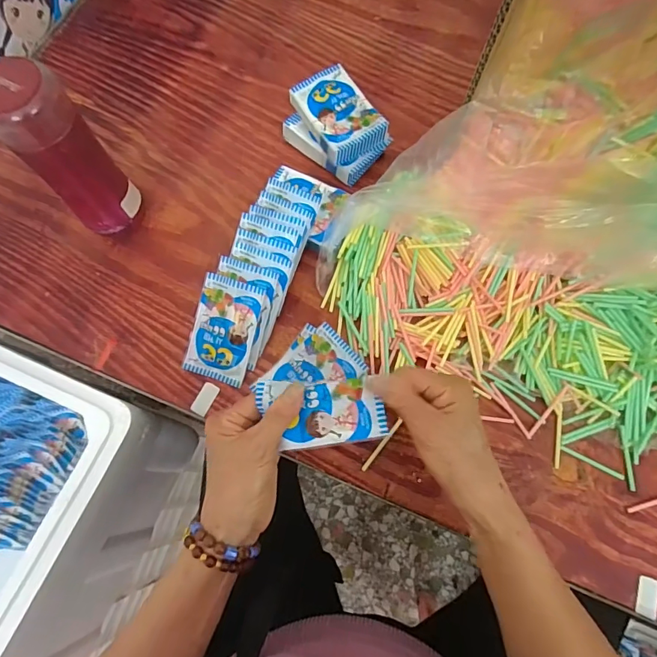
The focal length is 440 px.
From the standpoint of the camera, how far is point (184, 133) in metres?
0.560

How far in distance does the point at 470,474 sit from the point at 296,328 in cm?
23.1

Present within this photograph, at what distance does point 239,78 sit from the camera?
59.0cm

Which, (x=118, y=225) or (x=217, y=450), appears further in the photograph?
(x=118, y=225)

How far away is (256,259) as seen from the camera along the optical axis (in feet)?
1.485

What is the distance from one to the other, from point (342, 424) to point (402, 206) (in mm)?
243

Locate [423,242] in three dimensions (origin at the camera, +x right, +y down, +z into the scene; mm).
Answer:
(99, -90, 465)

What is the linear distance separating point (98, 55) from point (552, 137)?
58.7cm

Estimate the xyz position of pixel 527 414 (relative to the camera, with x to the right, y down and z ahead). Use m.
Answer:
(0.195, 0.084, 0.434)

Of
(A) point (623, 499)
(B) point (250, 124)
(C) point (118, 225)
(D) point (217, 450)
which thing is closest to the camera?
(D) point (217, 450)

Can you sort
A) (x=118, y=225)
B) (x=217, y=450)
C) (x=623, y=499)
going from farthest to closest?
(x=118, y=225)
(x=623, y=499)
(x=217, y=450)

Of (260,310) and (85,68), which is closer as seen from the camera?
(260,310)

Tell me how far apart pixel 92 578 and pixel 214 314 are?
0.311 m

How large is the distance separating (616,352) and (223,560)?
0.397m

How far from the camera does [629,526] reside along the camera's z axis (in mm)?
403

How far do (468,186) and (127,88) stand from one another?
1.527 feet

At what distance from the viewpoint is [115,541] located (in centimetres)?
49.1

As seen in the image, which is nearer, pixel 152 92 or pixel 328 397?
pixel 328 397

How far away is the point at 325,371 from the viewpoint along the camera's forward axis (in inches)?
17.89

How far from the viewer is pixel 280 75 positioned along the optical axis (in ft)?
1.935

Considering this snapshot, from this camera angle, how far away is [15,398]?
553 millimetres

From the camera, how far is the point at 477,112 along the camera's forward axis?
0.408 meters

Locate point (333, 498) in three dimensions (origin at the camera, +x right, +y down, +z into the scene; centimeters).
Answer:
(1.2, 38.5, 100.7)
